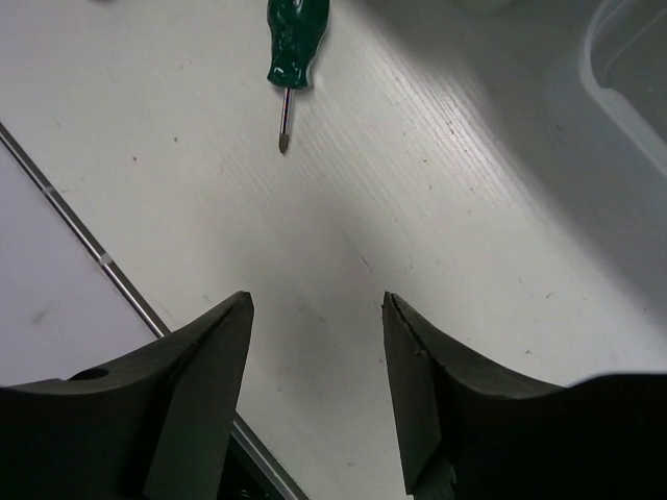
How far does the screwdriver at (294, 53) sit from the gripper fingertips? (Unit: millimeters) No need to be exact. 149
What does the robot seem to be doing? The open gripper may be getting ready to pick up the screwdriver, though the photo alone doesn't make that certain.
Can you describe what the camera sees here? A screwdriver with a green handle lies on a pale, slightly marked surface, with its tip pointing towards the gripper. Two dark gripper fingers reach in from the bottom of the view, and part of a translucent plastic container is at the upper right. A thin metallic strip runs diagonally along the left side.
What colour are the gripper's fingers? The gripper's fingers are black.
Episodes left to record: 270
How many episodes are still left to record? There are 270 episodes left to record.
